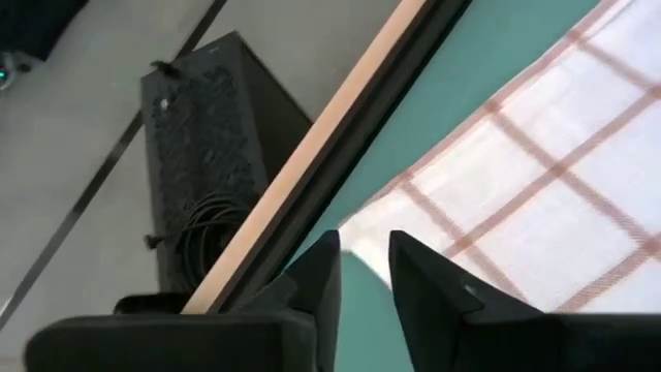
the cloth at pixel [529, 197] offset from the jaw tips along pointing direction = 7.3 cm
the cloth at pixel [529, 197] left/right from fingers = right by 9.7 cm
